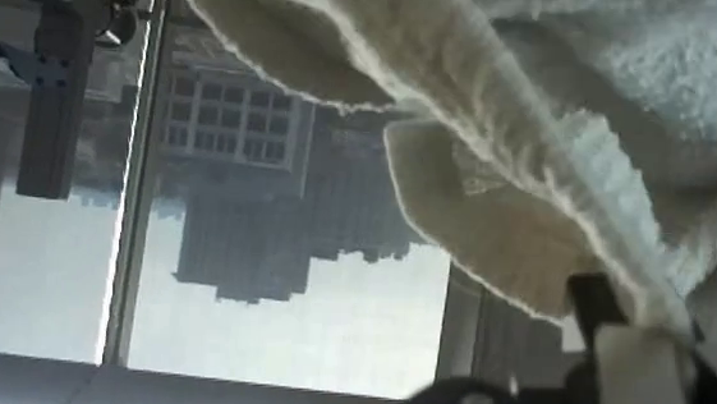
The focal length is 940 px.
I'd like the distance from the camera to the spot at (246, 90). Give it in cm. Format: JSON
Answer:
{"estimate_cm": 339.0}
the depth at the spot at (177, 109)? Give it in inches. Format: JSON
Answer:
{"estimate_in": 133.5}
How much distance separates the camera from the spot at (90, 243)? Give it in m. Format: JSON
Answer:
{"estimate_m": 3.396}
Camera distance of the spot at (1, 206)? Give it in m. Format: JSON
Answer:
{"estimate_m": 3.408}
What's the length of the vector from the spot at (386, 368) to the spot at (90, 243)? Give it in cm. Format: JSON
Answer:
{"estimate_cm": 112.8}
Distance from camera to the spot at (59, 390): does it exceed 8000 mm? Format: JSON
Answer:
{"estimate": false}
